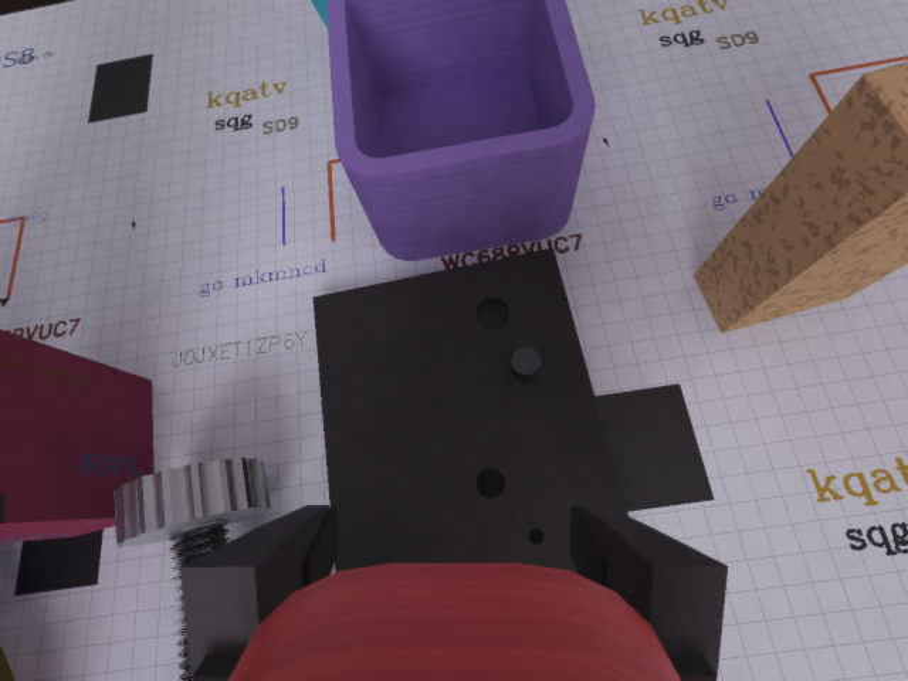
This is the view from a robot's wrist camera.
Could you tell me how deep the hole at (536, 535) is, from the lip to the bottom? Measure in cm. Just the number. 0.3
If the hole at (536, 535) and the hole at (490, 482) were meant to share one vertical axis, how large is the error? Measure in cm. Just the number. 2.4
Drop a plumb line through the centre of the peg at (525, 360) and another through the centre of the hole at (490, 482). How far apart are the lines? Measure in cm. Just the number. 4.7
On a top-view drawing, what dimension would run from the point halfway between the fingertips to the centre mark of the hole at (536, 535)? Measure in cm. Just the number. 2.7
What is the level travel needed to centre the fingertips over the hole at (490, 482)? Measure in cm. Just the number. 1.8
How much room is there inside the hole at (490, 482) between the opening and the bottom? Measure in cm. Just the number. 0.7
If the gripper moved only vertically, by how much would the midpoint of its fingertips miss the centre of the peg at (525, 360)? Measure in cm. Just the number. 6.4
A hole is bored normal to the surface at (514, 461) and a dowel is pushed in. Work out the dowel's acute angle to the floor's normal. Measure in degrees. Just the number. 0
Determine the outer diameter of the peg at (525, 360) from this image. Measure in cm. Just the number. 1.1
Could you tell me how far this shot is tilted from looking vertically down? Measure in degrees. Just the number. 19
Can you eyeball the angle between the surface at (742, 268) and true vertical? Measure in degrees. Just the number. 0
